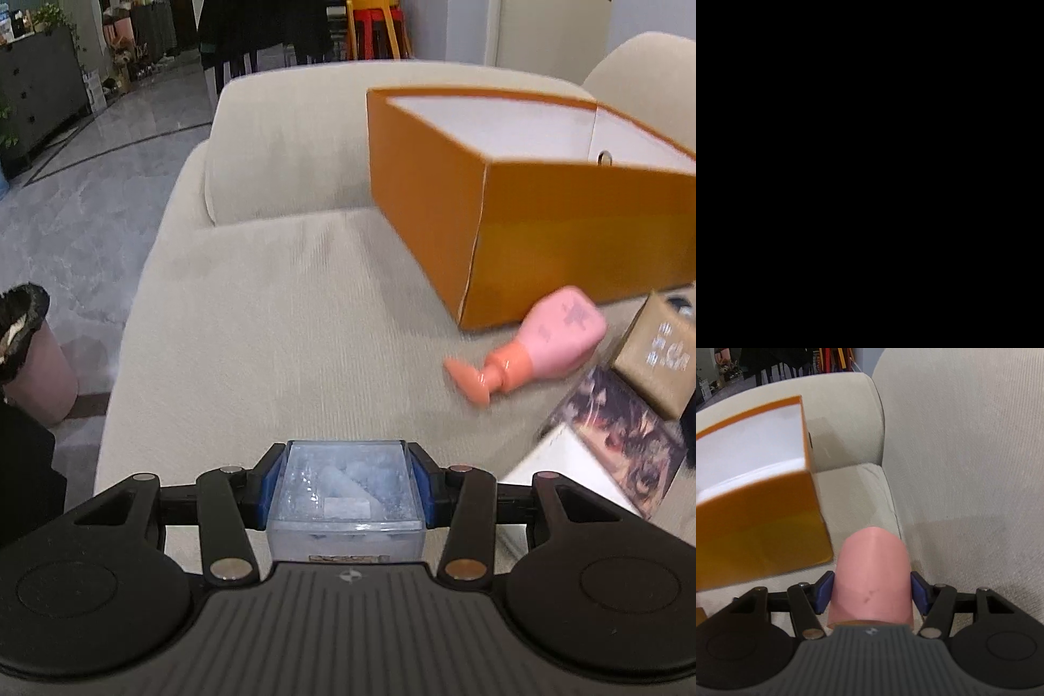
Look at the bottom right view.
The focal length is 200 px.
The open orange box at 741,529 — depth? 12.0 centimeters
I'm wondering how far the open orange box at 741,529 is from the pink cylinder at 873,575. 9.5 centimeters
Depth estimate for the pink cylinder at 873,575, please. 10.3 centimeters
